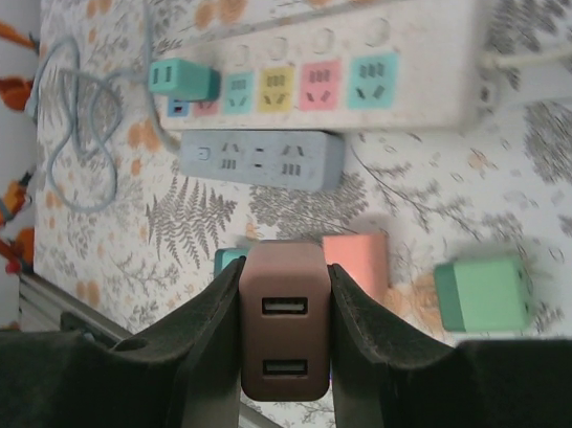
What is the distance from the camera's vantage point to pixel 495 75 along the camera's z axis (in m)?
0.244

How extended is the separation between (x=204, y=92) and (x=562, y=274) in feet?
0.946

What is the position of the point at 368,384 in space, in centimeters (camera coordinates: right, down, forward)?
(1.4, 3.0, 7.1)

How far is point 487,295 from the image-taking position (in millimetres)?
225

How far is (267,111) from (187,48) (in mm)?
128

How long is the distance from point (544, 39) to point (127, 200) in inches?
18.27

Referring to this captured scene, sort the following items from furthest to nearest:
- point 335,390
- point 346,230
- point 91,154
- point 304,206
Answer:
point 91,154
point 304,206
point 346,230
point 335,390

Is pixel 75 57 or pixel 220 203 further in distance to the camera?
pixel 75 57

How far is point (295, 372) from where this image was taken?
0.375 feet

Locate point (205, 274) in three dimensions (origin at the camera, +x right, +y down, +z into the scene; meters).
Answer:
(-0.083, 0.063, 0.426)

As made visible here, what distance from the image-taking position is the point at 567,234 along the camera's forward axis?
222 mm

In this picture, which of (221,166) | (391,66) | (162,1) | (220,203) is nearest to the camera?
(391,66)

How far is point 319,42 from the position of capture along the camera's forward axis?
292 millimetres

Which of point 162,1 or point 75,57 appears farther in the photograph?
point 75,57

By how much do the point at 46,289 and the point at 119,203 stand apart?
11.54 inches

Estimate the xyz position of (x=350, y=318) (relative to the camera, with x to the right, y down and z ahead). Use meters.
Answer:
(0.015, 0.024, 0.093)

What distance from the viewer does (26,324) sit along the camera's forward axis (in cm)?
77.4

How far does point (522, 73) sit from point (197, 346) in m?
0.246

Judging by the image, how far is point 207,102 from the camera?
0.371 m

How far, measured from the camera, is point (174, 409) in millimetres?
63

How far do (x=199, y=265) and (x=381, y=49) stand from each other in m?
0.278

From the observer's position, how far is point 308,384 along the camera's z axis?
11.4 cm

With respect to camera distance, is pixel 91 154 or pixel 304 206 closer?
pixel 304 206
